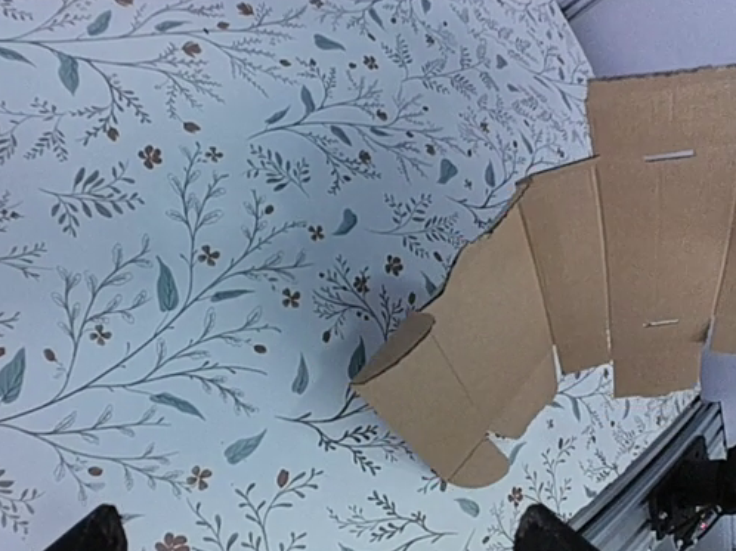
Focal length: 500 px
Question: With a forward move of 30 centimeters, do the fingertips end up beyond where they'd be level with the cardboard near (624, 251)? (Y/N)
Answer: Y

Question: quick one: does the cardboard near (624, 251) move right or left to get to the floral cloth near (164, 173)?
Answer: left

